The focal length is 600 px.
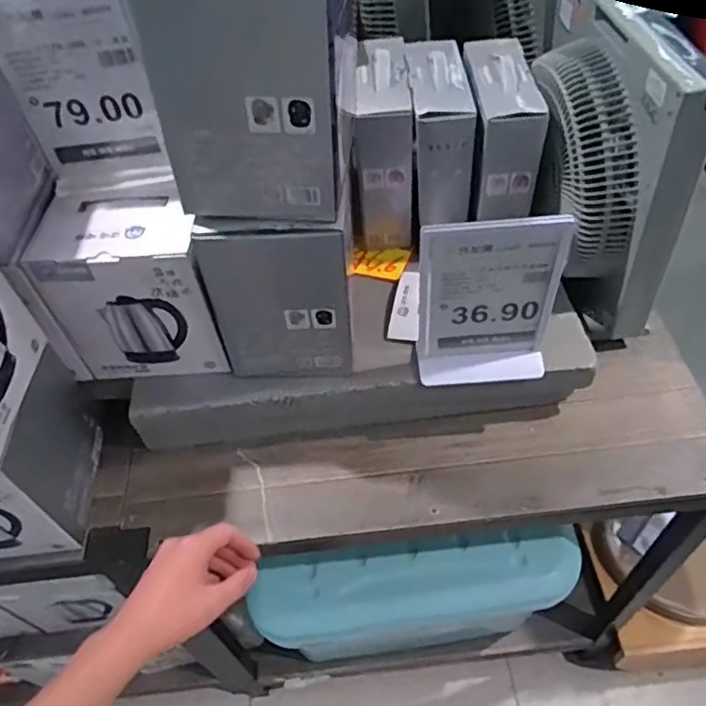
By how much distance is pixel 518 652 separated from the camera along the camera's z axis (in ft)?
4.26

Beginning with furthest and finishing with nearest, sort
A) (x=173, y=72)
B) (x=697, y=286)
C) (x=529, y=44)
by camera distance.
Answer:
(x=697, y=286) > (x=529, y=44) > (x=173, y=72)

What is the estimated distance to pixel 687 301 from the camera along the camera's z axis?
2006 millimetres

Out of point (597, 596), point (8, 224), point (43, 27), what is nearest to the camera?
point (43, 27)

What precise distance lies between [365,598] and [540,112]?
30.99 inches

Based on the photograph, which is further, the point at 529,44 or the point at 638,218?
the point at 529,44

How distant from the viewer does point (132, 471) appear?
810mm

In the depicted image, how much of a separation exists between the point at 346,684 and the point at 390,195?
108.6cm

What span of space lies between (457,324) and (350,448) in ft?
0.77

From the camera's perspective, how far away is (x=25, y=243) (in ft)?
2.16

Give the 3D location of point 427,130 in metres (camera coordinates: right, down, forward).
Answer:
(0.091, -0.272, 0.737)

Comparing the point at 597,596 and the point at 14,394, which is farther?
the point at 597,596

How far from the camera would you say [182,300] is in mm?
684

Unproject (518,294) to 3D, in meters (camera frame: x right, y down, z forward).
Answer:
(0.189, -0.066, 0.686)

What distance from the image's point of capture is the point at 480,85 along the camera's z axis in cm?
76.3

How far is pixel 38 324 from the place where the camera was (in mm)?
706

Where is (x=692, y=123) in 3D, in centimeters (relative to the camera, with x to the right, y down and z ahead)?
(34.2, -23.2, 60.6)

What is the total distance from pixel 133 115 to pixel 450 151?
37.8cm

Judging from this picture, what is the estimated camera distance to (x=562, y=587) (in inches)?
39.31

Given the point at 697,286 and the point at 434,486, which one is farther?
the point at 697,286

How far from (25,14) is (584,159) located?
0.61 metres

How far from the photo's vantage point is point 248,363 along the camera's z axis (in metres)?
0.76

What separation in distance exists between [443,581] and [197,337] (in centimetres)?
60.9
